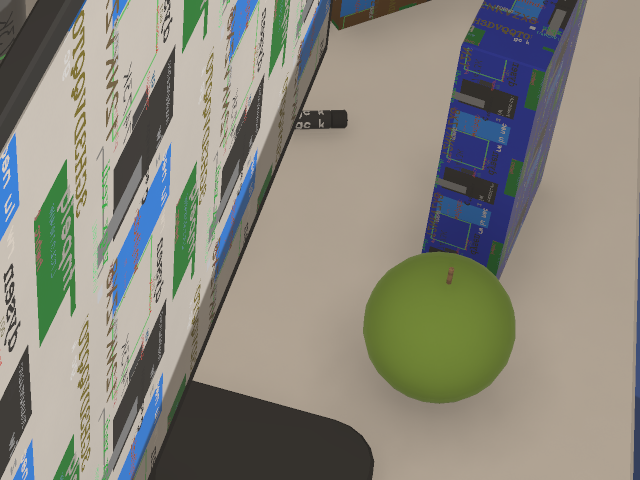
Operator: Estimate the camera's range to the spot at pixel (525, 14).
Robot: about 0.877m
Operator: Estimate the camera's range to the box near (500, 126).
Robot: about 0.887m
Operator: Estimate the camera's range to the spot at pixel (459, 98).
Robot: about 0.884m
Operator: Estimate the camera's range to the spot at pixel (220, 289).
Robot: about 0.816m
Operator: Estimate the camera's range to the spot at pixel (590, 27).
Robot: about 1.128m
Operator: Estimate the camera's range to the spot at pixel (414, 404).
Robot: about 0.931m
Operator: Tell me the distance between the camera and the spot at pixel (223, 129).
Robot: about 0.723m
